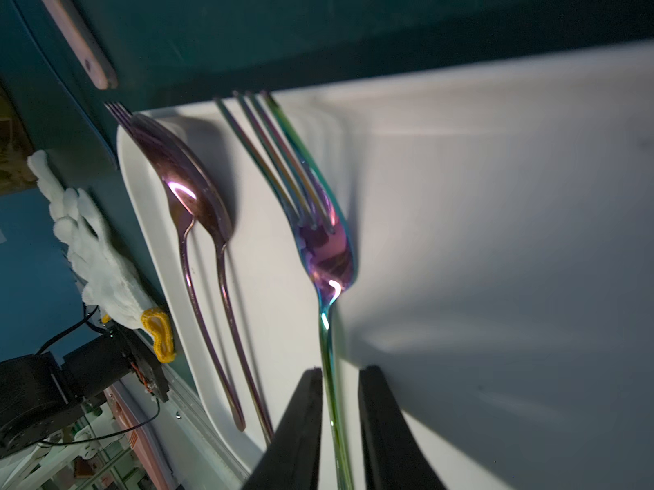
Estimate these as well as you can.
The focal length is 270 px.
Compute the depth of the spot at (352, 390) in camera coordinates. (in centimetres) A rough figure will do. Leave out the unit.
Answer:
11
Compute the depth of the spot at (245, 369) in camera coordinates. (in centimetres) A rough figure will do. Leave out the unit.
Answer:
16
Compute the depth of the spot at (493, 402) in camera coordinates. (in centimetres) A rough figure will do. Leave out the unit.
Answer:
7
